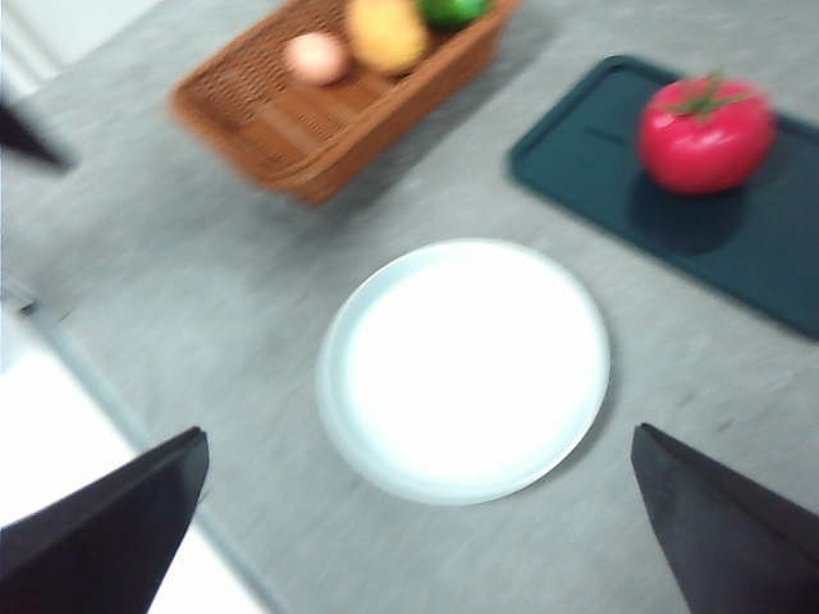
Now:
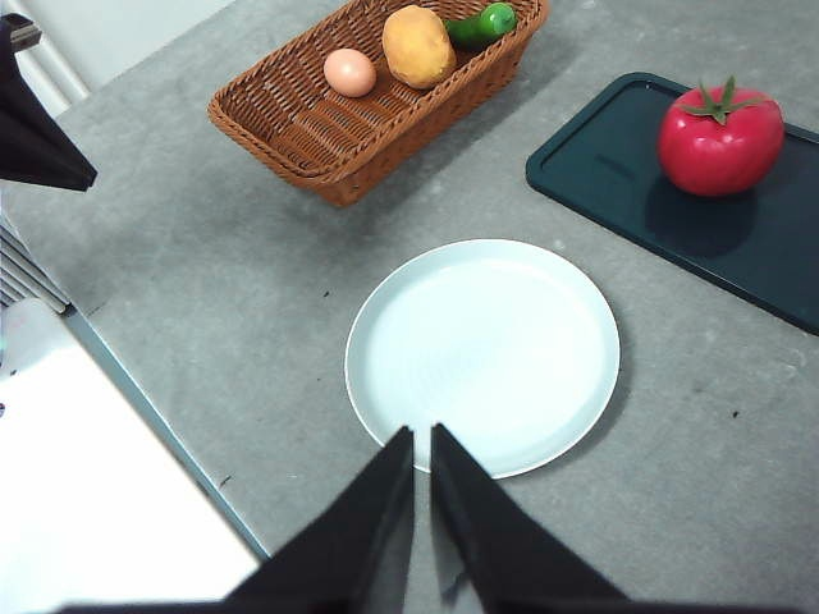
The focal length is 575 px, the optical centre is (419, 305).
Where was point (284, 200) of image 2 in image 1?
[254, 198]
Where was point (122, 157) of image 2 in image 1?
[83, 152]
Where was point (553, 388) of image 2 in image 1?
[538, 398]
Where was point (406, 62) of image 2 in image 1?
[376, 47]
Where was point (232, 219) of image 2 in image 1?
[201, 218]
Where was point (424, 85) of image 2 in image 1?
[397, 71]
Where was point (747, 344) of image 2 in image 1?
[737, 349]
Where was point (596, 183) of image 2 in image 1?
[581, 177]
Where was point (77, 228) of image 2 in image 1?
[43, 228]
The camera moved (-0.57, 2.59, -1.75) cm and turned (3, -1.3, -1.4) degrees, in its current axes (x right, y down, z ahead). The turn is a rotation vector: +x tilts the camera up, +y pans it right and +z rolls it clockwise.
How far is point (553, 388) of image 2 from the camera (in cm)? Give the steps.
In image 1: (538, 398)
Lens distortion: small
Without the rotation = (538, 398) rotated by (-3, 1.3, 1.4) degrees = (550, 433)
Disparity in y = 433 − 388 = 45 px
Pixels from centre = 433 − 305 = 128 px
Depth = (focal length × move down − pixels from centre × move ahead) ÷ disparity = (575 × 2.59 − 128 × (-1.75)) ÷ 45 = (1489.25 − (-224)) ÷ 45 = 1713.25 ÷ 45 = 38.1 cm
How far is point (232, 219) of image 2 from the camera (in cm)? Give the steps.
In image 1: (201, 218)
Lens distortion: small
Without the rotation = (201, 218) rotated by (-3, 1.3, 1.4) degrees = (219, 244)
Disparity in y = 244 − 219 = 25 px
Pixels from centre = 244 − 305 = -61 px
Depth = (focal length × move down − pixels from centre × move ahead) ÷ disparity = (575 × 2.59 − (-61) × (-1.75)) ÷ 25 = (1489.25 − 106.75) ÷ 25 = 1382.5 ÷ 25 = 55.3 cm
